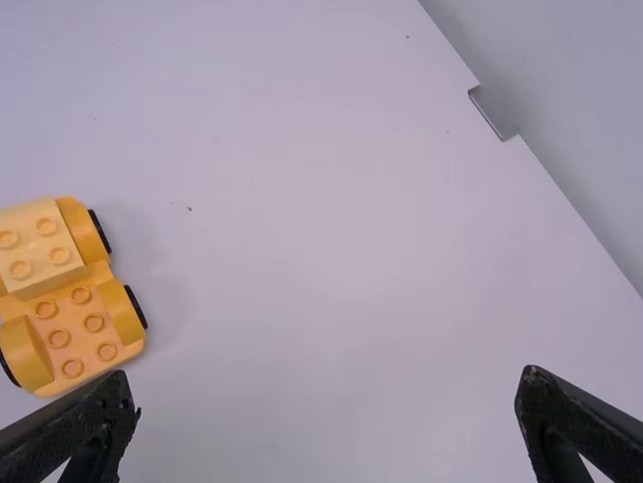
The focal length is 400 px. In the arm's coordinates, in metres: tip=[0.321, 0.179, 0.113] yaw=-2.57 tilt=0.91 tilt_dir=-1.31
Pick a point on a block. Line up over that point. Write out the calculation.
Block: pixel (41, 261)
Where the gripper would land: (231, 403)
Offset right in the picture ~ -0.099 m
Offset up in the picture ~ 0.060 m
Picture right, in the arm's axes = (cos(yaw), sin(yaw)) = (cos(-2.57), sin(-2.57)) = (-0.841, -0.541)
Picture up, in the arm's axes = (-sin(yaw), cos(yaw)) = (0.541, -0.841)
Move = offset right * picture right + offset up * picture up = -0.099 * (-0.841, -0.541) + 0.060 * (0.541, -0.841) = (0.116, 0.003) m
Goal = tip + move = (0.321, 0.179) + (0.116, 0.003) = (0.437, 0.182) m
Distance to move = sqrt(0.116**2 + 0.003**2) = 0.116 m
Lined up before moving (within 0.02 m)? 0.116 >= 0.02, so no
